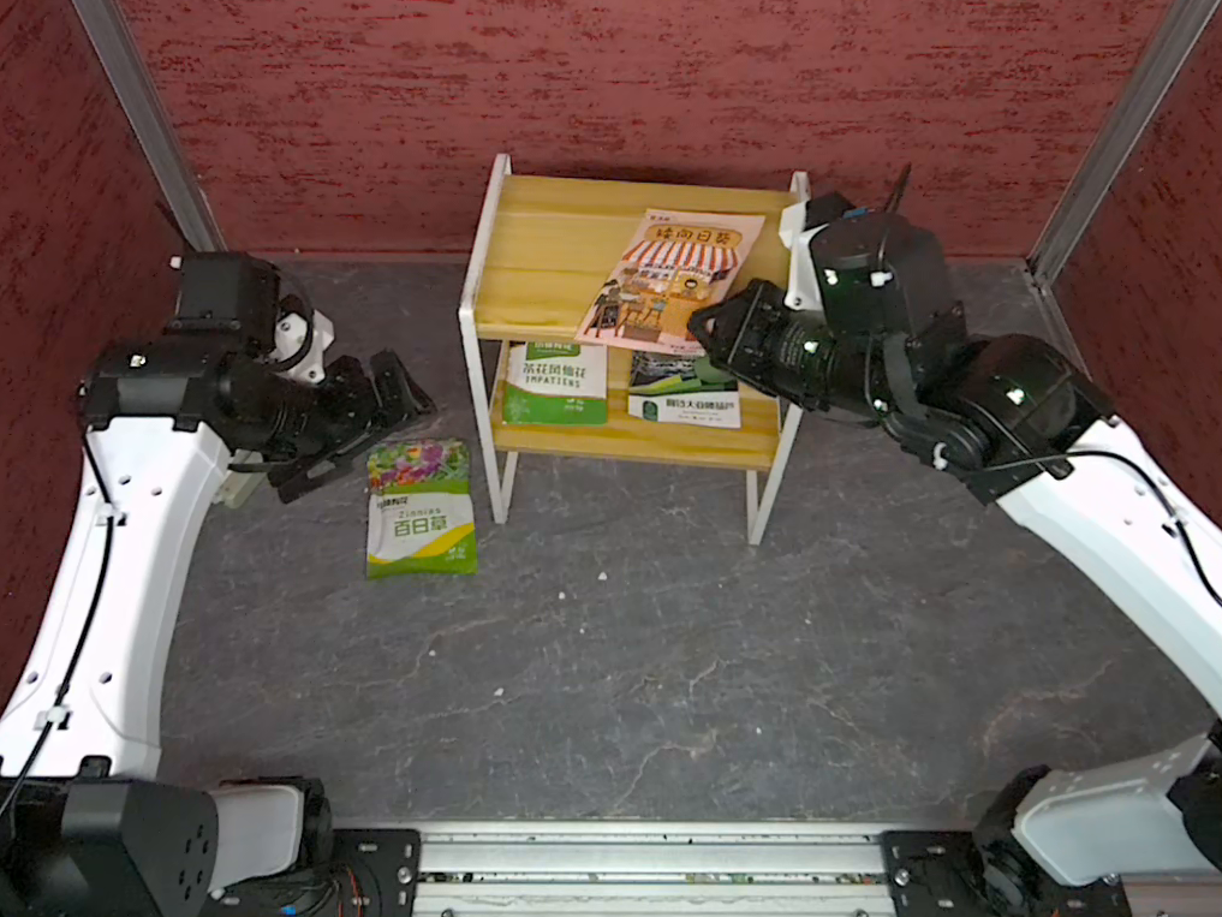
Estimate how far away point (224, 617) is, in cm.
90.9
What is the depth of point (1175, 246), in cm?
101.1
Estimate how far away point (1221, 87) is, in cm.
93.9
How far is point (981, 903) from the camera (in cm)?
73.6
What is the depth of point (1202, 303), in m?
0.962
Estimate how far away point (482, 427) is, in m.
0.823
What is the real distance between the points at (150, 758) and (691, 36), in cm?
86.1
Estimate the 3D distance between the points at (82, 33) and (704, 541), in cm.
88.6
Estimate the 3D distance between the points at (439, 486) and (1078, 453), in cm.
71.1
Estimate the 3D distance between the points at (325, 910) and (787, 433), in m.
0.567
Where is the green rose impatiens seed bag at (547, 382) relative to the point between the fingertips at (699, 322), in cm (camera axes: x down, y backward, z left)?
5.7, -20.6, 13.1
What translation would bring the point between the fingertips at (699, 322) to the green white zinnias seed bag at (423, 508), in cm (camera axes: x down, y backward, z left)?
20.2, -28.7, 27.4
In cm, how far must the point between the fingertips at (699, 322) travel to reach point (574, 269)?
13.6
